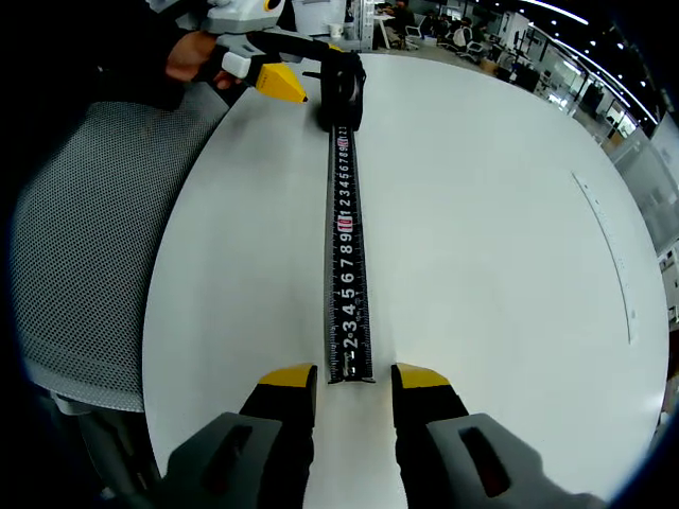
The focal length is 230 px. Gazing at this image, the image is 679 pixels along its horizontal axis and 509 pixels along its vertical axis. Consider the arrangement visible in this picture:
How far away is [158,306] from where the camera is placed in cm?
14.4

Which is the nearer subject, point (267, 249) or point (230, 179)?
point (267, 249)

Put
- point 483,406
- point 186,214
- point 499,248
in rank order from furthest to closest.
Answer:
point 186,214, point 499,248, point 483,406

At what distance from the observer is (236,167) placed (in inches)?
8.11

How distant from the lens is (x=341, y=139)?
20.0 centimetres

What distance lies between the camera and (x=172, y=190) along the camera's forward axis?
0.21m

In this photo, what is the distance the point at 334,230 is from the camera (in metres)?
0.15

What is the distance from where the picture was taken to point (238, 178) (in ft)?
0.65

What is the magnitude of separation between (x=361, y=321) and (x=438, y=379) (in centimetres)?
5.7

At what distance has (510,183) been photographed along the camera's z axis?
0.19 m

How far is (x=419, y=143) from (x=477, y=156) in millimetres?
73

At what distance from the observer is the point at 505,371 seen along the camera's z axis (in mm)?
121

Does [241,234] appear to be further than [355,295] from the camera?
Yes

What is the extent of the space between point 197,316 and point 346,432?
0.442 ft

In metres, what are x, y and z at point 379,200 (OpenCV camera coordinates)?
(0.026, -0.050, 0.181)

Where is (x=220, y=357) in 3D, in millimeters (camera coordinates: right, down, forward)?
(-90, 68, 130)

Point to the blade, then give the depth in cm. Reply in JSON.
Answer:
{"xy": [348, 245], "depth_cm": 14.9}

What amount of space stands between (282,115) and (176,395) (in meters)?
0.33
